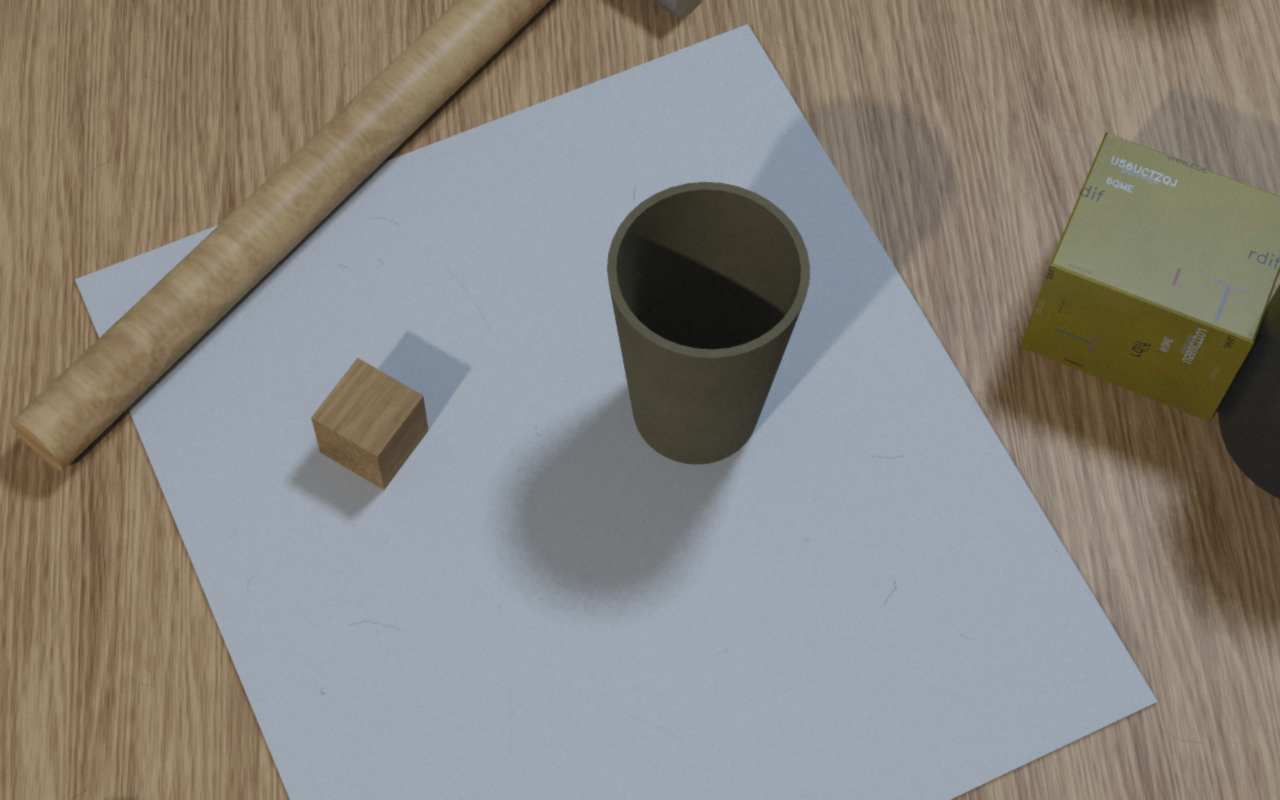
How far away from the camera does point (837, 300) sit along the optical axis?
0.823 metres

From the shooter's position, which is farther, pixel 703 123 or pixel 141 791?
pixel 703 123

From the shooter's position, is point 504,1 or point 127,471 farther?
point 504,1

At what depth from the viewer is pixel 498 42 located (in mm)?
858

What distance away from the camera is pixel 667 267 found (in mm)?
757

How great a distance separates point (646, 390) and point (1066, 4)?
27.4cm

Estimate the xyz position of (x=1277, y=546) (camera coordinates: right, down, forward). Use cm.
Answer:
(22.7, 5.2, 78.3)

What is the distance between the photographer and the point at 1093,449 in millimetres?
799

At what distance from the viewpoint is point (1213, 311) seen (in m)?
0.755

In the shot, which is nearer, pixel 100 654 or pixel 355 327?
pixel 100 654

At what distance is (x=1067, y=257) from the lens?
2.504ft

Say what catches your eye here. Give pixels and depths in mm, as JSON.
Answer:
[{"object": "box", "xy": [1159, 277], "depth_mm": 760}, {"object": "cup", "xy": [704, 298], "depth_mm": 777}]

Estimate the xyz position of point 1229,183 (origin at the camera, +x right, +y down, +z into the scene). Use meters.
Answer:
(0.209, -0.077, 0.778)

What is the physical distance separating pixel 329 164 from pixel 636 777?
0.257m

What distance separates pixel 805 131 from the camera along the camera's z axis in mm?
857

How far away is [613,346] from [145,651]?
20.1cm

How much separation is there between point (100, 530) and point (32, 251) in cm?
12.0

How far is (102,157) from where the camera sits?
2.780 feet
